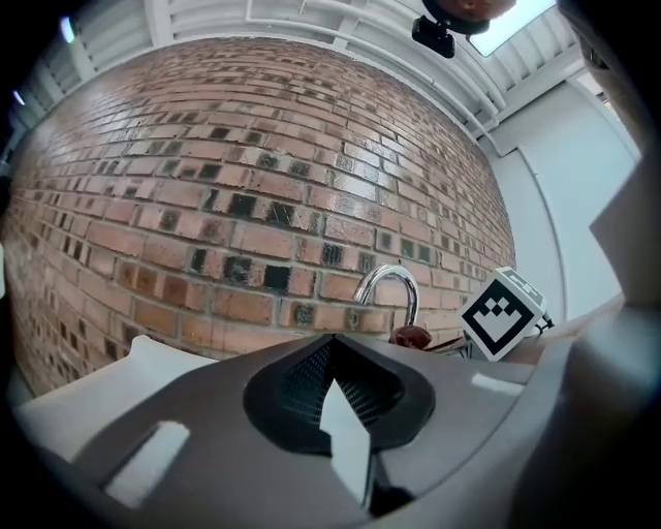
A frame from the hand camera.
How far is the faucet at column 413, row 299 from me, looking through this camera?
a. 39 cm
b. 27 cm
b
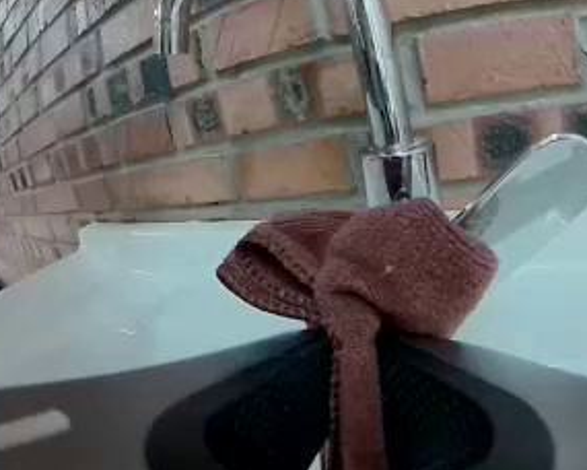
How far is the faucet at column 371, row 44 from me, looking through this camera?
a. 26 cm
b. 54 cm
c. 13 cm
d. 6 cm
c
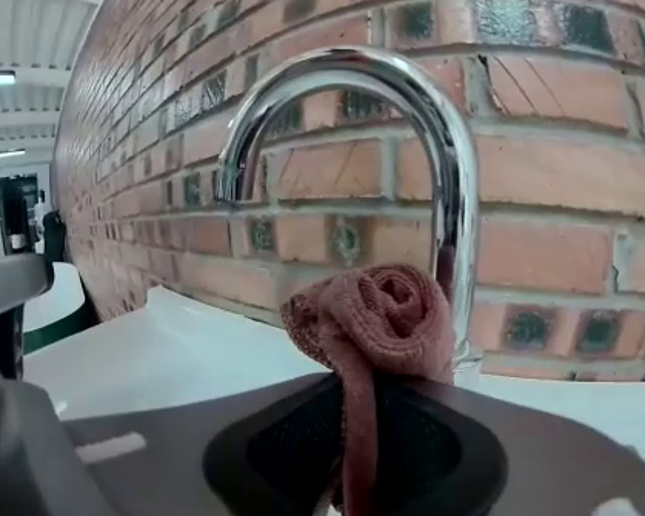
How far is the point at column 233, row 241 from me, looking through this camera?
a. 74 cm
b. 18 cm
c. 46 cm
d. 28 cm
d
